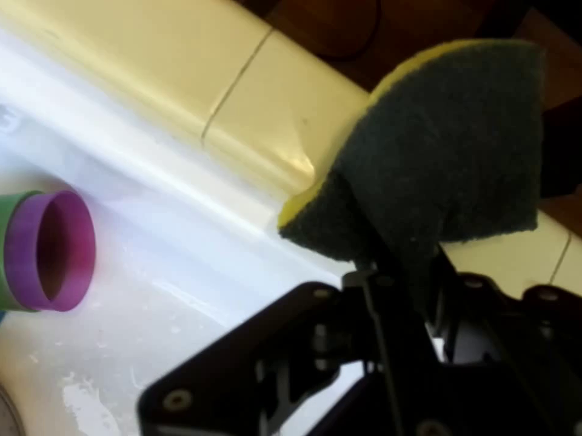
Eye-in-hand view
Question: I want to know how far the sponge near column 444, row 139 is from the camera.
A. 12.3 centimeters
B. 4.7 centimeters
C. 7.6 centimeters
Answer: A. 12.3 centimeters

Question: How far into the scene is the spot at column 317, row 218, counting from the camera?
A. 30.4 centimeters
B. 14.5 centimeters
Answer: B. 14.5 centimeters

Question: Guess how far the spot at column 524, row 153 is from the lens.
A. 6.3 centimeters
B. 12.4 centimeters
Answer: B. 12.4 centimeters

